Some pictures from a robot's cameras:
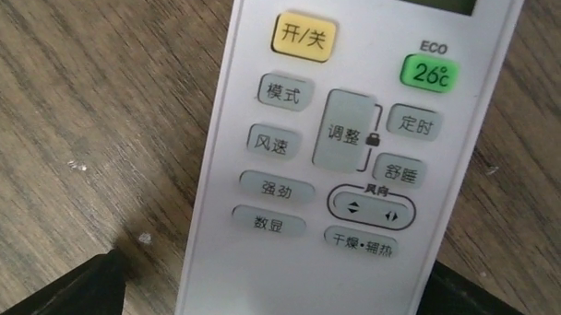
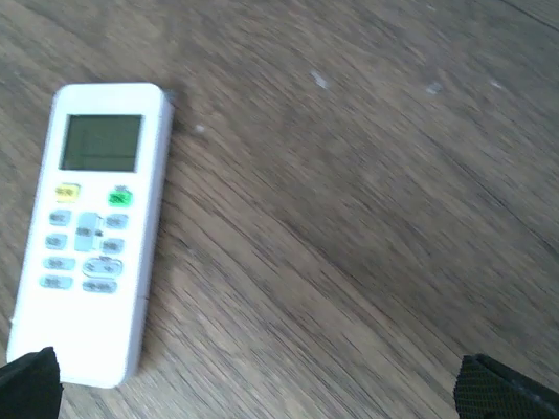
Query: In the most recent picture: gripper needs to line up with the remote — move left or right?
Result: Left.
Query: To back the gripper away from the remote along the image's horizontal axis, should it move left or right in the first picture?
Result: Left.
